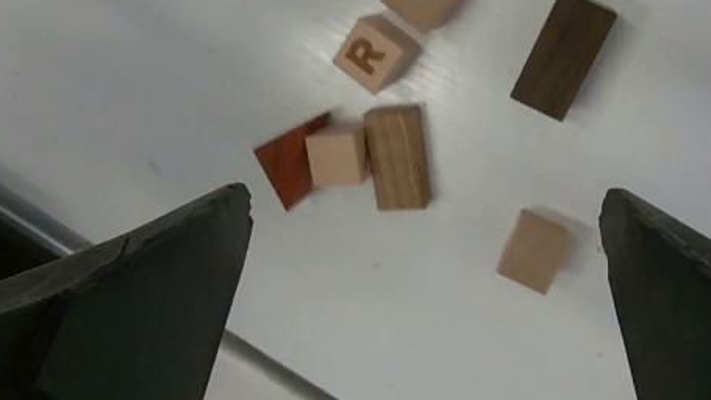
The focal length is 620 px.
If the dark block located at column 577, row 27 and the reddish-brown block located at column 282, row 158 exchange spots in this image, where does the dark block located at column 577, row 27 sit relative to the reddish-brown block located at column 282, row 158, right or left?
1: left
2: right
1
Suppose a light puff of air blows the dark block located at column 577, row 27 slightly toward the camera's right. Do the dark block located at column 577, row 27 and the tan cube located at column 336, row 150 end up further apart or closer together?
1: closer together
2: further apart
2
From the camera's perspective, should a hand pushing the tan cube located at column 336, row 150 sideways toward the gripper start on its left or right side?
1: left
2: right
1
